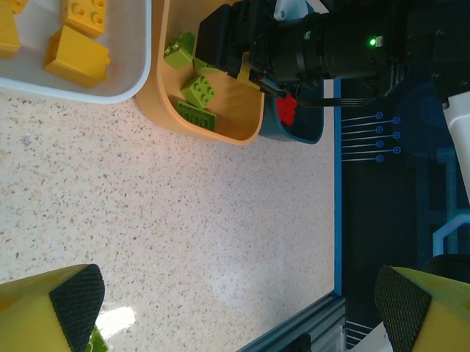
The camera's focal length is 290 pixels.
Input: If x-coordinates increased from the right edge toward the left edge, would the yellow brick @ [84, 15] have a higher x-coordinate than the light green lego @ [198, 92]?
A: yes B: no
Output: A
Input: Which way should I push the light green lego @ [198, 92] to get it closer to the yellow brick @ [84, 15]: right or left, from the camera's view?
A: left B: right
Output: A
